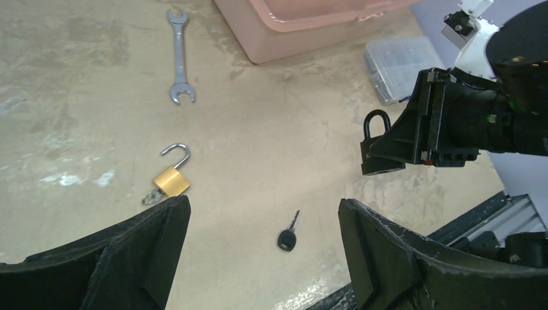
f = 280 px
If some code reports x(the key at <287, 236>) > x(the brass padlock at <171, 181>) for this photo, which way across the image, right or left, does its x-axis run?
right
Does the brass padlock at <171, 181> sit sideways between the key at <287, 236> and the image's right edge?
no
If the robot must leave behind whichever item appears nearer the top of the photo, which of the brass padlock at <171, 181> or the key at <287, 236> does it take?
the key
